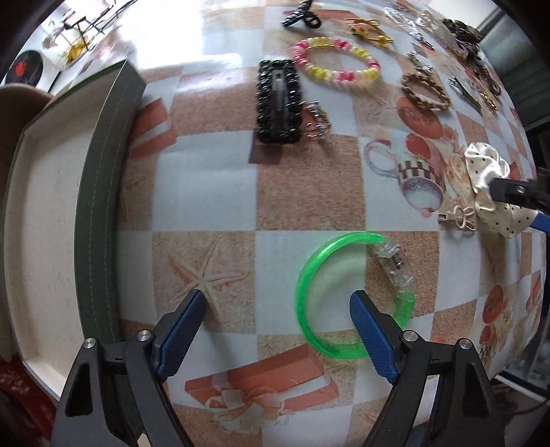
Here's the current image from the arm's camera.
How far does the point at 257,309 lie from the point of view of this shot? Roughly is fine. Roughly 11 centimetres.
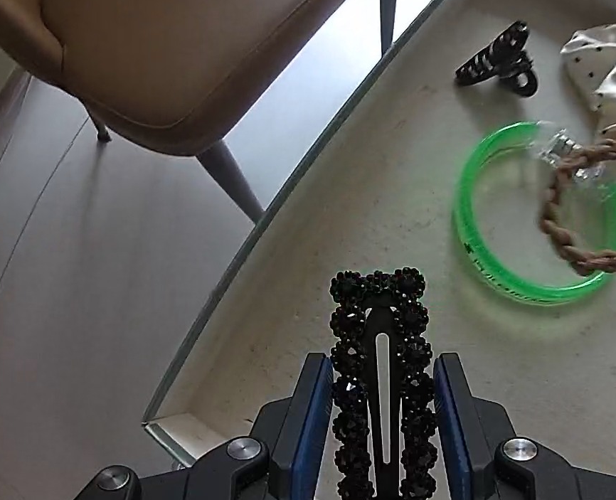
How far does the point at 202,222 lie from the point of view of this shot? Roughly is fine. Roughly 79 centimetres.
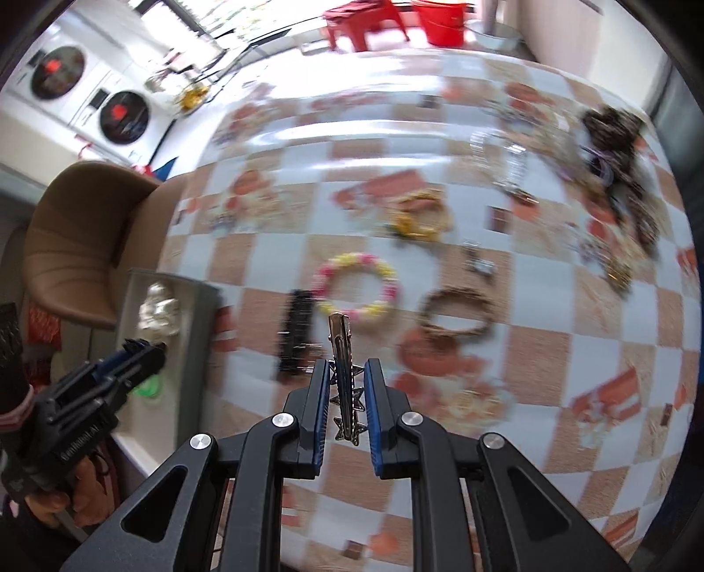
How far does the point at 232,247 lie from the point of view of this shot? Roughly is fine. Roughly 30 centimetres.
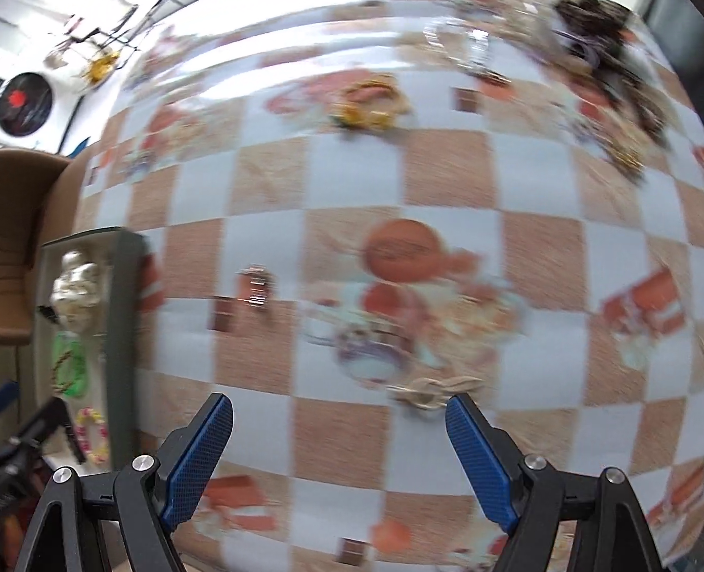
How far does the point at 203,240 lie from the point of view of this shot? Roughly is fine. Roughly 23 centimetres.
